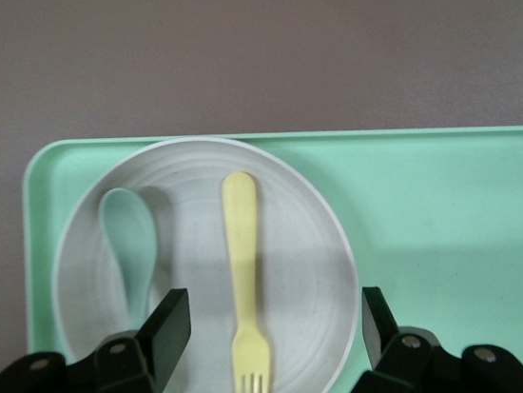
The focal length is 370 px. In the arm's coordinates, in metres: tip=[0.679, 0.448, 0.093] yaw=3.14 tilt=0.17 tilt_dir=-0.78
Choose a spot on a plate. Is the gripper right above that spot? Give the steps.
Plate: pixel (308, 249)
Spot straight below the gripper: (298, 254)
Gap right in the image ≈ 0.007 m
Gap up in the image ≈ 0.003 m
Image right, in the arm's axes = (cos(yaw), sin(yaw)) = (cos(3.14), sin(3.14)) = (-1.000, 0.002)
Image up, in the arm's axes = (-sin(yaw), cos(yaw)) = (-0.002, -1.000)
Move = gap right × image right + gap up × image up = 0.007 × (-1.000, 0.002) + 0.003 × (-0.002, -1.000) = (-0.007, -0.003) m
Goal = tip + move = (0.679, 0.448) + (-0.007, -0.003) = (0.672, 0.445) m
Length of the move = √((-0.007)² + (-0.003)²) = 0.008 m
Lined up (within 0.02 m)? 0.008 < 0.02, so yes
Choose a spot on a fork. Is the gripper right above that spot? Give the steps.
Fork: pixel (242, 260)
Spot straight below the gripper: (298, 254)
Gap right in the image ≈ -0.037 m
Gap up in the image ≈ -0.003 m
Image right, in the arm's axes = (cos(yaw), sin(yaw)) = (cos(3.14), sin(3.14)) = (-1.000, 0.002)
Image up, in the arm's axes = (-sin(yaw), cos(yaw)) = (-0.002, -1.000)
Move = gap right × image right + gap up × image up = -0.037 × (-1.000, 0.002) + (-0.003) × (-0.002, -1.000) = (0.037, 0.003) m
Goal = tip + move = (0.679, 0.448) + (0.037, 0.003) = (0.716, 0.451) m
Length of the move = √(0.037² + 0.003²) = 0.037 m
Lined up (within 0.02 m)? 0.037 ≥ 0.02, so no
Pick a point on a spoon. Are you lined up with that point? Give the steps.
Spoon: pixel (127, 245)
Spot straight below the gripper: (298, 254)
Gap right in the image ≈ -0.112 m
Gap up in the image ≈ 0.008 m
Image right, in the arm's axes = (cos(yaw), sin(yaw)) = (cos(3.14), sin(3.14)) = (-1.000, 0.002)
Image up, in the arm's axes = (-sin(yaw), cos(yaw)) = (-0.002, -1.000)
Move = gap right × image right + gap up × image up = -0.112 × (-1.000, 0.002) + 0.008 × (-0.002, -1.000) = (0.112, -0.008) m
Goal = tip + move = (0.679, 0.448) + (0.112, -0.008) = (0.791, 0.440) m
Length of the move = √(0.112² + (-0.008)²) = 0.112 m
Lined up (within 0.02 m)? 0.112 ≥ 0.02, so no
